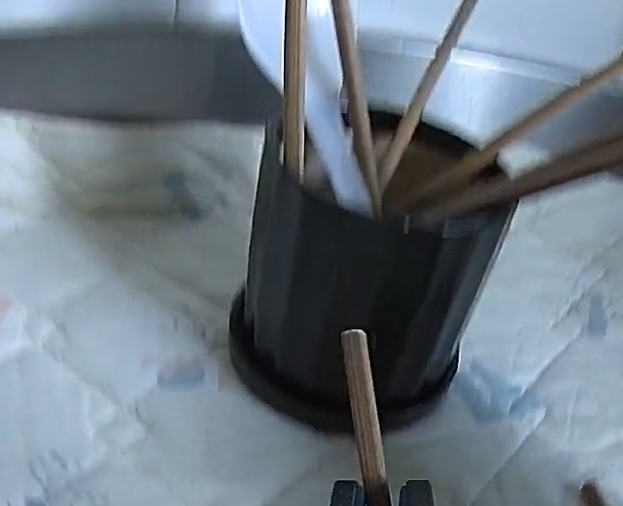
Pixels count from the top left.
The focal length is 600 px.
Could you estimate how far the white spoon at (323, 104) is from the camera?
The white spoon at (323, 104) sits about 25.4 cm away.
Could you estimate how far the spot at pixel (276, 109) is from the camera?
The spot at pixel (276, 109) sits about 37.1 cm away.
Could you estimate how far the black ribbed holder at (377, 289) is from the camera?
The black ribbed holder at (377, 289) sits about 21.4 cm away.
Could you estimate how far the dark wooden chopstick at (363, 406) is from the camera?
The dark wooden chopstick at (363, 406) sits about 11.5 cm away.
